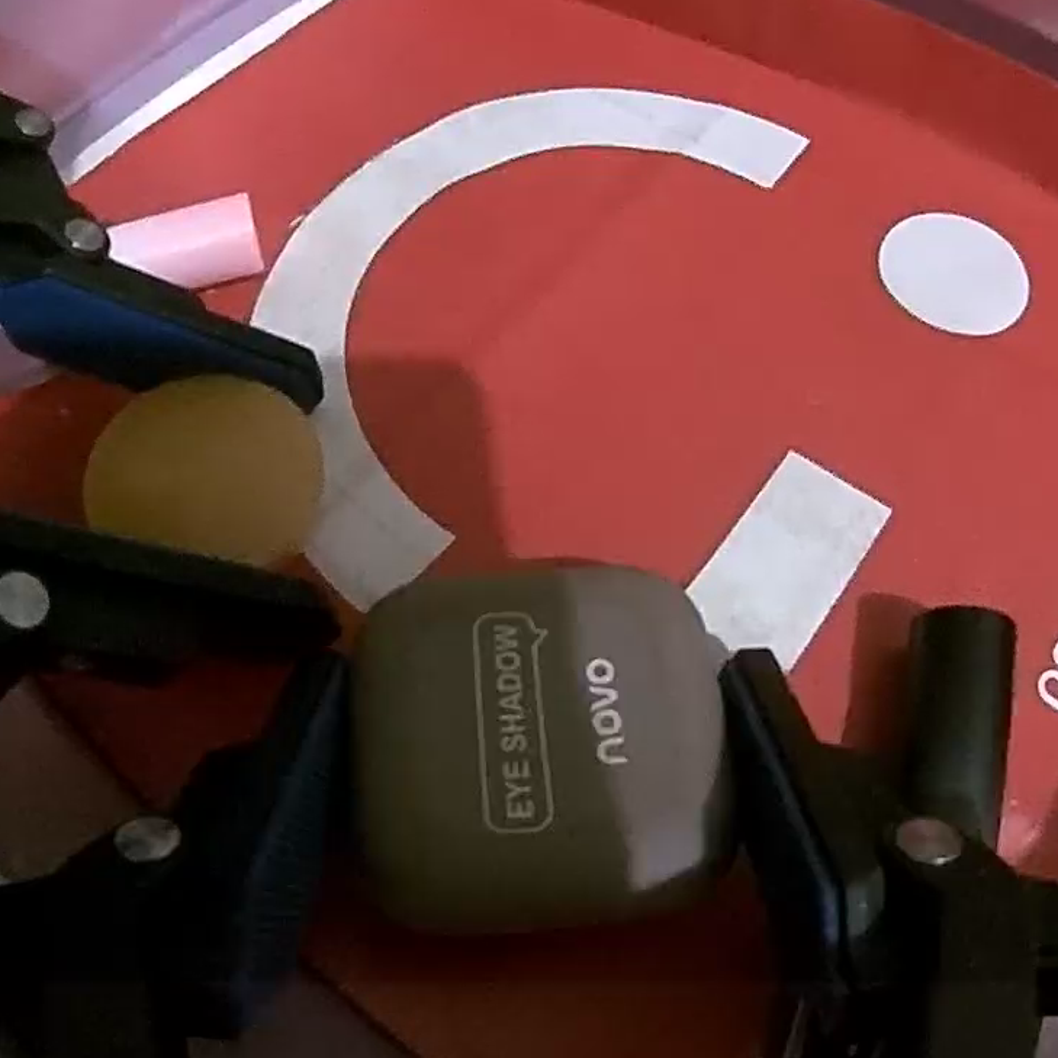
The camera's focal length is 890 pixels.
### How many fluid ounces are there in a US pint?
There are 16 US fluid ounces in a US pint.

### Can you estimate how wide the brown eye-shadow case at (540, 746) actually is in cm?
4.7 cm.

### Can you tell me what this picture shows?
Dark gripper fingers hold a rounded brown case and a yellowish-brown round object above a red surface with white shapes, with a pink piece and a black cylinder nearby.

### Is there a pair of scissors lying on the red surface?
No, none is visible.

